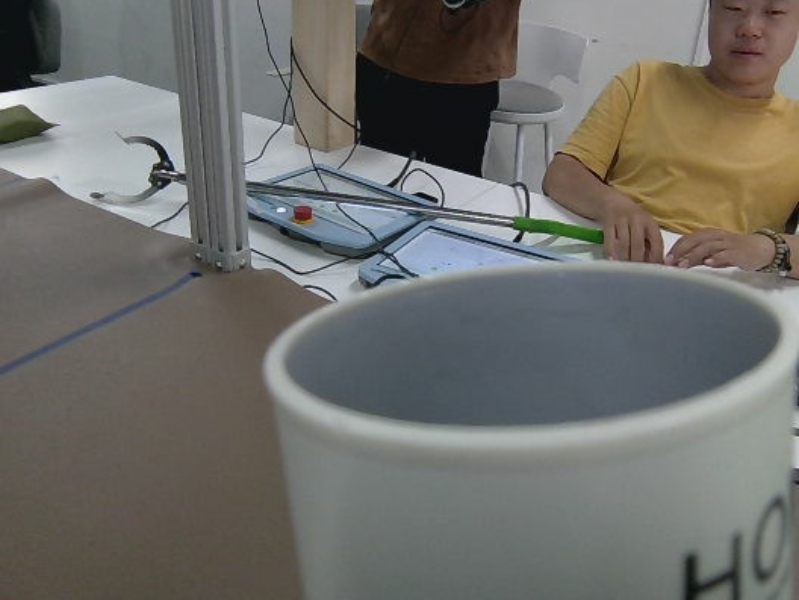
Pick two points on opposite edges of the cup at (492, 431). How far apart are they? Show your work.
Real size ≈ 7.3 cm
Endpoints: (279, 431), (790, 431)
Size in pixels = 790 - 279 = 511 px
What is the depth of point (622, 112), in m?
1.420
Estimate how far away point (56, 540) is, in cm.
46.3
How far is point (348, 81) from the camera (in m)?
1.499
